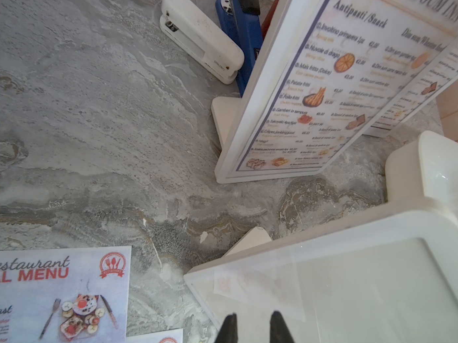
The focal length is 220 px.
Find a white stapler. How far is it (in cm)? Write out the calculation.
Position in the image: (202, 39)
Endpoints: (185, 51), (213, 22)
Apparent size = sqrt((213 - 185)^2 + (51 - 22)^2) = 40 px
True size ≈ 4.6 cm
Depth = focal length * true size / apparent size = 220 * 4.6 / 40 = 25.3 cm
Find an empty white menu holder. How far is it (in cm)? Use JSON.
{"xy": [371, 302], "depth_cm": 10.1}
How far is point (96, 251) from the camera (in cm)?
20.0
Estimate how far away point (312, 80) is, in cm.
16.6
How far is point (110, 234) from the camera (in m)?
0.208
